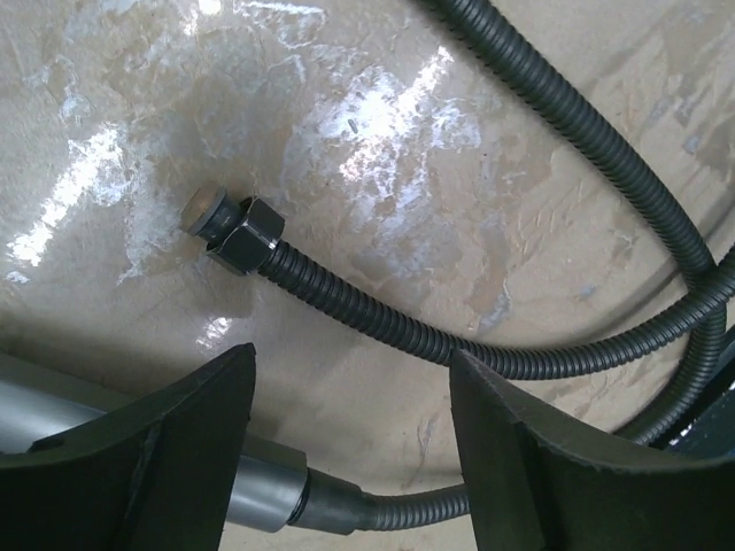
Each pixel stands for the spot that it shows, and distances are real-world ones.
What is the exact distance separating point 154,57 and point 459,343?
147 millimetres

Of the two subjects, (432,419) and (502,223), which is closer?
(502,223)

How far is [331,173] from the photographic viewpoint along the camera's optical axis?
150 millimetres

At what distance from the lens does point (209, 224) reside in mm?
129

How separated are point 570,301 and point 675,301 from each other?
0.069 m

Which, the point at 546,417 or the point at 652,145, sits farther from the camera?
the point at 652,145

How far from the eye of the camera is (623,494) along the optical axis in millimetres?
47

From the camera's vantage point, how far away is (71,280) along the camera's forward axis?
0.140 meters

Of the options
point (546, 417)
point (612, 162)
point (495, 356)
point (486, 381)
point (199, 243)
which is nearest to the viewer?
point (546, 417)

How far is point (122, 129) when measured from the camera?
0.416ft

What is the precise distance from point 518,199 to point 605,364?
0.092 m

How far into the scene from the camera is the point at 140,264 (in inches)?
5.67

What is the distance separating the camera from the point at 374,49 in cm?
13.8

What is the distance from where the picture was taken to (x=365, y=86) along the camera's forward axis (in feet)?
0.464

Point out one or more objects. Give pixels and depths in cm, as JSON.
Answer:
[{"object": "grey sleeve", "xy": [267, 494], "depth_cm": 15.6}]

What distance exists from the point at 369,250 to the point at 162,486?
10.4 cm

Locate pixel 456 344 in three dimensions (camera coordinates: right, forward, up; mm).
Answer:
(34, 187, -27)

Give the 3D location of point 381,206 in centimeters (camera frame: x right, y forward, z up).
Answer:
(0.3, 16.0, 2.6)
